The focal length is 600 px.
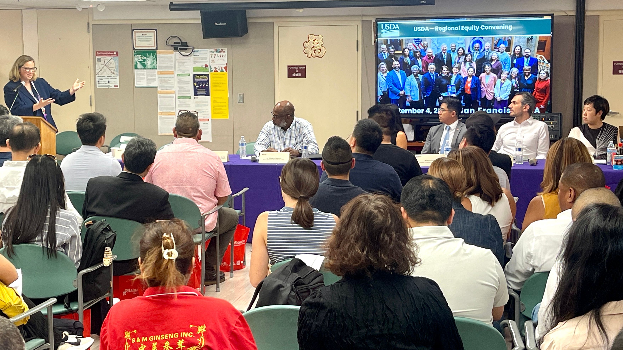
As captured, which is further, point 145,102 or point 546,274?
point 145,102

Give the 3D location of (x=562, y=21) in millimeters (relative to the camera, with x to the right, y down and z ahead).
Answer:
(3019, -1844, 7152)

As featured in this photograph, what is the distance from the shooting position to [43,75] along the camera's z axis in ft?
27.8

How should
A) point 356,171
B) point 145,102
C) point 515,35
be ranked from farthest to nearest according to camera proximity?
point 145,102
point 515,35
point 356,171

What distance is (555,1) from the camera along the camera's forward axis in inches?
281

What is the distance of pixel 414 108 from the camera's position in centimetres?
734

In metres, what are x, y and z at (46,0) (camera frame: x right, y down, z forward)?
(-3.51, -2.31, 7.88)

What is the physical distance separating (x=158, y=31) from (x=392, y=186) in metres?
5.37

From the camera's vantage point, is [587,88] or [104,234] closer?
[104,234]

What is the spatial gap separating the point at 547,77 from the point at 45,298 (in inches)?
238

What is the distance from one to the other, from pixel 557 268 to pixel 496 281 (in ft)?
0.87

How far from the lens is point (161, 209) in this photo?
143 inches

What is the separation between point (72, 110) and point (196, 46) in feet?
6.78

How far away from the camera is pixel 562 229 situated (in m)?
2.58

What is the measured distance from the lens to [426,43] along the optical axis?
723cm

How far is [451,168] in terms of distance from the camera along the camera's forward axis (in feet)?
10.2

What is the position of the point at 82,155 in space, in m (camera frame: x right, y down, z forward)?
(-1.61, -0.13, 4.16)

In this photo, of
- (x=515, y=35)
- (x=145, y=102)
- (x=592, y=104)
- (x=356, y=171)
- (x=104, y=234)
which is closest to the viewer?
(x=104, y=234)

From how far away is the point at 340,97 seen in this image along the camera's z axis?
7.84 m

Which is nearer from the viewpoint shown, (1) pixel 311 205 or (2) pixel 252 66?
(1) pixel 311 205

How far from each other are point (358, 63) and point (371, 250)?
639 cm

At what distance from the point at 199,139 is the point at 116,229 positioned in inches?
52.2

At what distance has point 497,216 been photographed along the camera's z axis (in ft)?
10.6
